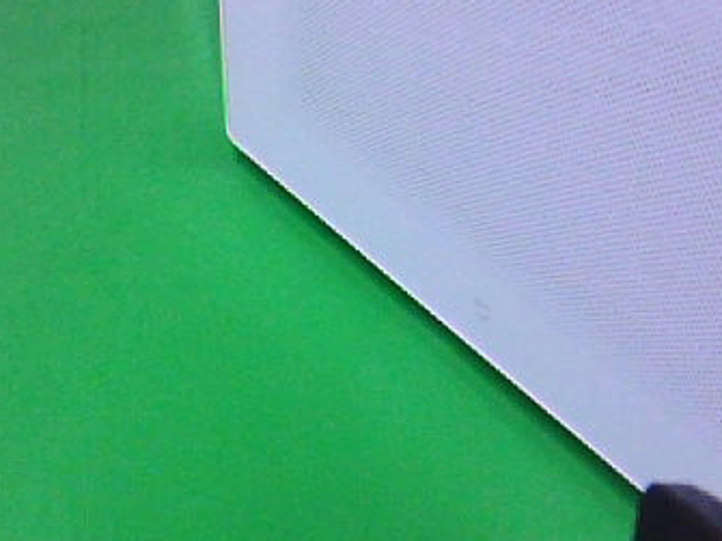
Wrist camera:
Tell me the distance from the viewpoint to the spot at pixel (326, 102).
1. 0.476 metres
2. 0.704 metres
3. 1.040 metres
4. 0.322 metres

1

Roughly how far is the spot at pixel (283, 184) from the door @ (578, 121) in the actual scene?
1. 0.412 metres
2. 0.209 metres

2

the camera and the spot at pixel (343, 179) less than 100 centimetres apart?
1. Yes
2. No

1

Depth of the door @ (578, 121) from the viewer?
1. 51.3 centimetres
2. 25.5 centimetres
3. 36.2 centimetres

3

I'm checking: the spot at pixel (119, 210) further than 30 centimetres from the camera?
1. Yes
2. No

1

